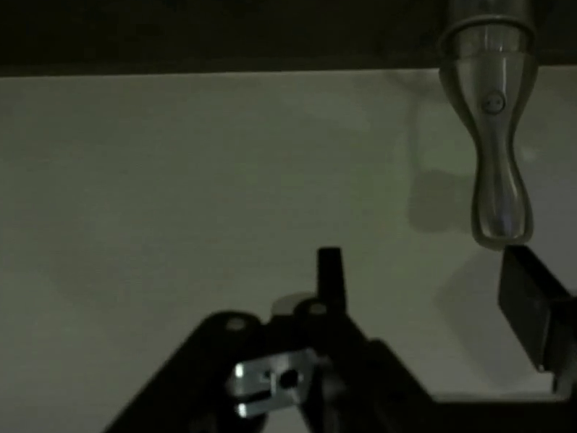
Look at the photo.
**Question:** At what distance from the camera does the surface at column 484, row 350 appear (centimetres)? Tell me briefly.
**Answer:** Depth: 36.1 cm.

**Question:** Is the surface at column 89, row 431 more distant from the camera than 20 cm? (yes/no)
**Answer:** Yes

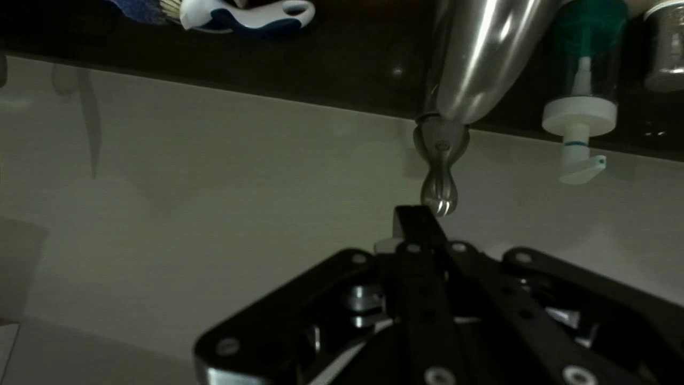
**Question:** At what distance from the camera does the handle located at column 441, row 166 appear (centimetres)? Tell me briefly.
**Answer:** Depth: 33.3 cm.

**Question:** Is the spout located at column 483, row 59 more distant from the camera than 7 cm? (yes/no)
**Answer:** Yes

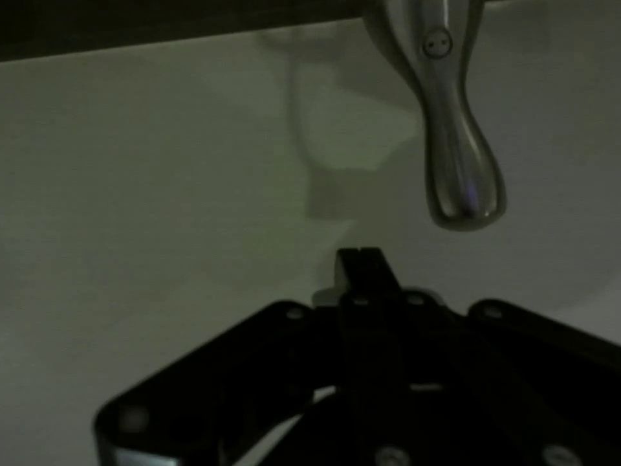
**Question:** At what distance from the camera does the wall located at column 151, row 194 appear (centimetres)? Tell me briefly.
**Answer:** Depth: 33.1 cm.

**Question:** Is the surface at column 429, row 86 more distant from the camera than 40 cm? (yes/no)
**Answer:** No

